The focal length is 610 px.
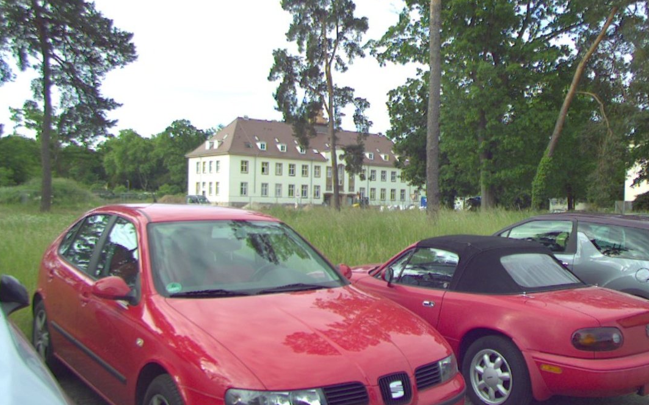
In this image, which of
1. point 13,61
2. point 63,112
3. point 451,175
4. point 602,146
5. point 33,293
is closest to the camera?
point 33,293

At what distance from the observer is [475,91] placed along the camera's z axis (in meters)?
42.5

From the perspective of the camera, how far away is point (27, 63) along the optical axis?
40.2 meters

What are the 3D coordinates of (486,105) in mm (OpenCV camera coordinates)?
(11928, -6849, 43796)

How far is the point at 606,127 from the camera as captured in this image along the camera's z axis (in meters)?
41.3

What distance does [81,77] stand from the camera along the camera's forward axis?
46.9 meters

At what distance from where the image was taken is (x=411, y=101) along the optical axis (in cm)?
7227

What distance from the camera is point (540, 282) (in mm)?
5020

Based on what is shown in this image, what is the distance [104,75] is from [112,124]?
148 inches

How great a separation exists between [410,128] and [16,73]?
43620 mm

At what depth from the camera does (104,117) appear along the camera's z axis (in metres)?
44.8

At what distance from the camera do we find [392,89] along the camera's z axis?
2945 inches

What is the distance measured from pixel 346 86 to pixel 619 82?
2414cm

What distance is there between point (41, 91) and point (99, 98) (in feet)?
18.0

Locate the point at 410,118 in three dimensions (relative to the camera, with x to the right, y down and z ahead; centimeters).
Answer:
(1031, -957, 7116)

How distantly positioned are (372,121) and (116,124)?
2307 centimetres

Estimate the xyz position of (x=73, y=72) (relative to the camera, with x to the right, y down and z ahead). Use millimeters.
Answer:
(-17898, -8967, 44836)

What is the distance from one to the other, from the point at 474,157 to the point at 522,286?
42986 mm

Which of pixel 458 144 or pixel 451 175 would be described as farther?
pixel 451 175

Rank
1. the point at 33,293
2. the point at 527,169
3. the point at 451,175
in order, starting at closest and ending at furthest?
1. the point at 33,293
2. the point at 527,169
3. the point at 451,175

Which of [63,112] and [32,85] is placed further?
[63,112]

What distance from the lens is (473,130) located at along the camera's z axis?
164 ft

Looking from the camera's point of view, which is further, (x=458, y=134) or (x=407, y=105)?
(x=407, y=105)
